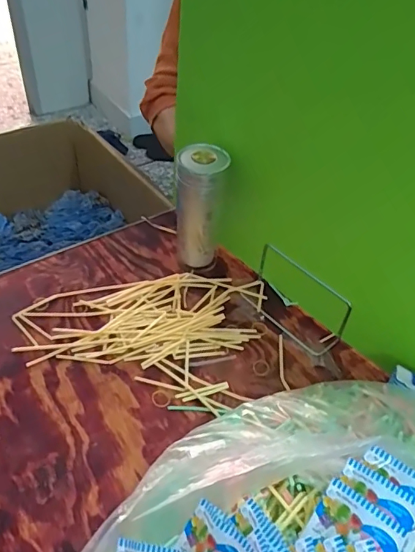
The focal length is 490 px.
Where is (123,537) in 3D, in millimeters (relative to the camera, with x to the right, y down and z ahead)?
(-72, 226, 432)

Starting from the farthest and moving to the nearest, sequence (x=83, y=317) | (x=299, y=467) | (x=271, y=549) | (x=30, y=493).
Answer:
(x=83, y=317) > (x=30, y=493) > (x=299, y=467) > (x=271, y=549)

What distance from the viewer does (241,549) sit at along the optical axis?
1.287ft

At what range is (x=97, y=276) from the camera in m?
0.732

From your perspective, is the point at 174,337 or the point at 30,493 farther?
the point at 174,337

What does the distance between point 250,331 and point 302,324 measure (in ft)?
0.246

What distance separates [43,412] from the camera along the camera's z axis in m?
0.579

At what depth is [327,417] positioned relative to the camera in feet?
1.626

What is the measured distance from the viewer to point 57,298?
699 millimetres

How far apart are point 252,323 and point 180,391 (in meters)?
0.147

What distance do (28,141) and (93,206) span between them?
0.220 m

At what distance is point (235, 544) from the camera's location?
39.8cm

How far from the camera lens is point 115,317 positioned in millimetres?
662

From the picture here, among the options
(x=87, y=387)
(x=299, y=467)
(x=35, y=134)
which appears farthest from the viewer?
(x=35, y=134)

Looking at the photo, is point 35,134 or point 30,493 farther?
point 35,134

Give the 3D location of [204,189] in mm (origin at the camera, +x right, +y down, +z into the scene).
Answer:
(-3, -112, 625)

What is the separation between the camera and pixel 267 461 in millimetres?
426

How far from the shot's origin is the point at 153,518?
0.432 metres

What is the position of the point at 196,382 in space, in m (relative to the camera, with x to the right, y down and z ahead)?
(-0.013, 0.134, 0.613)

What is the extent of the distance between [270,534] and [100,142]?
0.985 metres

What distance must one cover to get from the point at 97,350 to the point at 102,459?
0.141 m

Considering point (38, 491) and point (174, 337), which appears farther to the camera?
point (174, 337)

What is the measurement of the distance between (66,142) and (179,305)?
2.235 ft
